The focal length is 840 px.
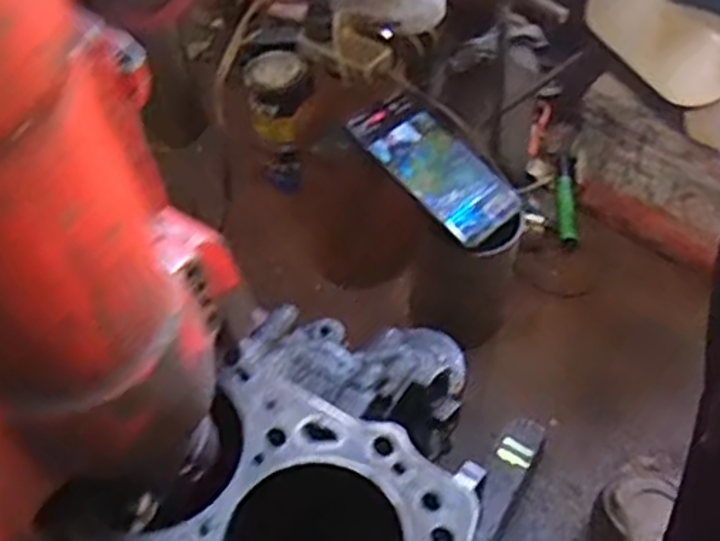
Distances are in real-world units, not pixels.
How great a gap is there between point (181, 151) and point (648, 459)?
65.1 centimetres

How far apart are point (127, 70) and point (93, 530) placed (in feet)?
0.77

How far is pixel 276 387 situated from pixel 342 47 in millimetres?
476

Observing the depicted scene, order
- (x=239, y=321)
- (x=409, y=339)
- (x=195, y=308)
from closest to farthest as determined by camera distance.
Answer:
1. (x=195, y=308)
2. (x=239, y=321)
3. (x=409, y=339)

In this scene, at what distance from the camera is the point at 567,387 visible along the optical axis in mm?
830

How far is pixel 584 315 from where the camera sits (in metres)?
0.86

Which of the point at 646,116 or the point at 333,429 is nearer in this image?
the point at 333,429

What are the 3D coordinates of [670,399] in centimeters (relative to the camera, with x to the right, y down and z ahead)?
(30.6, 12.7, 80.2)

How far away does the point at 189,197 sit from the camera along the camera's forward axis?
105.4 cm

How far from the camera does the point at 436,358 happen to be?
0.69m

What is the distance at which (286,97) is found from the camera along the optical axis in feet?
2.93

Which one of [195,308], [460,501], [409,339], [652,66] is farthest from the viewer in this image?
[652,66]

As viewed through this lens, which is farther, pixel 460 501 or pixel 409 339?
pixel 409 339

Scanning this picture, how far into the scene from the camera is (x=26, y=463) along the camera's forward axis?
36.0 centimetres

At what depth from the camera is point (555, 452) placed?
0.79 metres

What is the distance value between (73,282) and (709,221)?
27.76 inches

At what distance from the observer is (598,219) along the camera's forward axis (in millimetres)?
922

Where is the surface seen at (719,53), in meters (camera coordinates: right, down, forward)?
(0.329, -0.199, 0.744)

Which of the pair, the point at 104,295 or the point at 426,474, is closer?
the point at 104,295

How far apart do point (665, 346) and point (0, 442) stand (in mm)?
663

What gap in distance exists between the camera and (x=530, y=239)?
92.1cm

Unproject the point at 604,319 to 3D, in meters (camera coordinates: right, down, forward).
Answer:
(0.253, 0.051, 0.850)

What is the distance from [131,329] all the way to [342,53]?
0.59 metres
